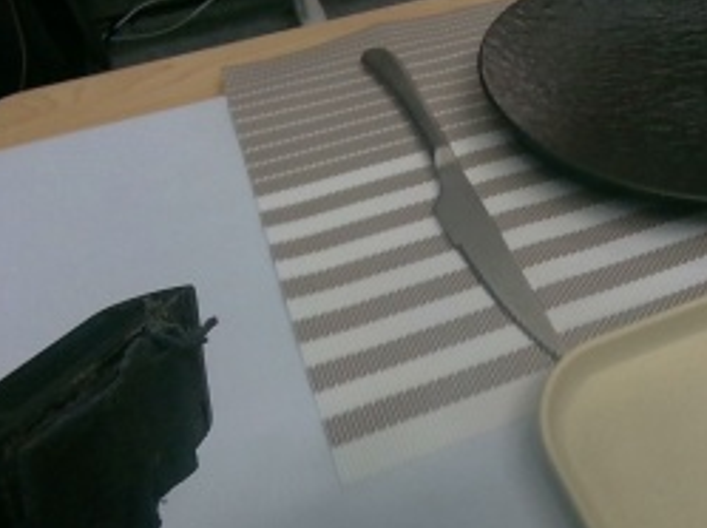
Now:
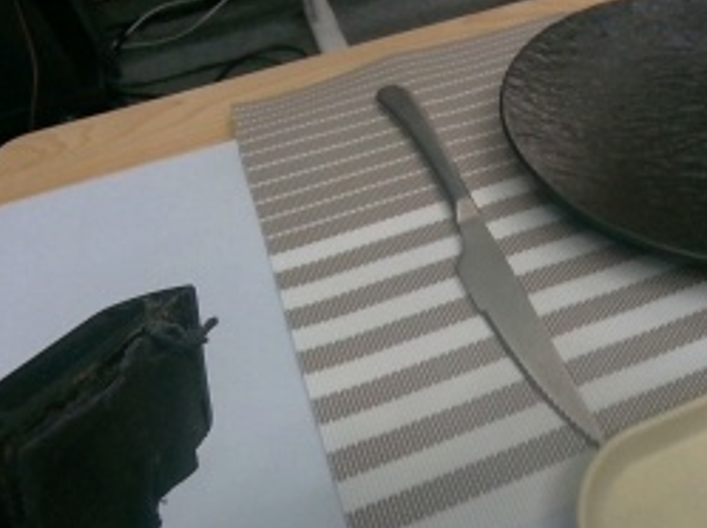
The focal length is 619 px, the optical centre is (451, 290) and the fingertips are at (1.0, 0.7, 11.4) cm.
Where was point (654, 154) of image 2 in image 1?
[624, 110]
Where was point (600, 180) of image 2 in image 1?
[573, 131]
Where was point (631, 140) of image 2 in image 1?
[603, 97]
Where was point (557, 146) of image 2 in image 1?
[533, 100]
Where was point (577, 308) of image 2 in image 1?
[548, 243]
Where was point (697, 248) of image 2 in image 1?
[663, 187]
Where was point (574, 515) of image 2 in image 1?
[538, 420]
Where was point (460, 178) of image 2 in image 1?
[440, 130]
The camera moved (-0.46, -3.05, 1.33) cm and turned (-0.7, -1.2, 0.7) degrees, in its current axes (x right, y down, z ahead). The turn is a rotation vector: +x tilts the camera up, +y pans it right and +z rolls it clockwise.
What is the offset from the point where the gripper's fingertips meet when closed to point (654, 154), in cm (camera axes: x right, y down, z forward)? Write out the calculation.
Same point in image 1: (624, 110)
Lens distortion: small
Corrected for the turn = (624, 110) rotated by (0.7, 1.2, -0.7) degrees = (636, 98)
Parallax in y = 98 − 154 = -56 px
Pixels from centre = 98 − 290 = -192 px
Depth = (focal length × move down − pixels from centre × move ahead) ÷ parallax = (619 × (-3.05) − (-192) × 1.33) ÷ (-56) = (-1887.95 − (-255.36)) ÷ (-56) = -1632.59 ÷ (-56) = 29.2 cm
Right of the camera = (x − centre x) × depth ÷ focal length = (654 − 451) × 29.2 ÷ 619 = 9.6 cm
Down from the camera = (y − centre y) × depth ÷ focal length = (154 − 290) × 29.2 ÷ 619 = -6.4 cm
Offset = (right, down, depth) − fingertips = (9.6, -6.4, 29.2) − (1.0, 0.7, 11.4) = (8.6, -7.1, 17.8) cm
Between the fingers? no
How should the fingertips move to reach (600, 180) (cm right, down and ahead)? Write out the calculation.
Same point in image 1: (573, 131)
Lens distortion: small
Corrected for the turn = (573, 131) rotated by (0.7, 1.2, -0.7) degrees = (585, 121)
Parallax in y = 121 − 180 = -59 px
Pixels from centre = 121 − 290 = -169 px
Depth = (focal length × move down − pixels from centre × move ahead) ÷ parallax = (619 × (-3.05) − (-169) × 1.33) ÷ (-59) = (-1887.95 − (-224.77)) ÷ (-59) = -1663.18 ÷ (-59) = 28.2 cm
Right of the camera = (x − centre x) × depth ÷ focal length = (600 − 451) × 28.2 ÷ 619 = 6.8 cm
Down from the camera = (y − centre y) × depth ÷ focal length = (180 − 290) × 28.2 ÷ 619 = -5.0 cm
Offset = (right, down, depth) − fingertips = (6.8, -5.0, 28.2) − (1.0, 0.7, 11.4) = (5.8, -5.7, 16.8) cm
Between the fingers? no
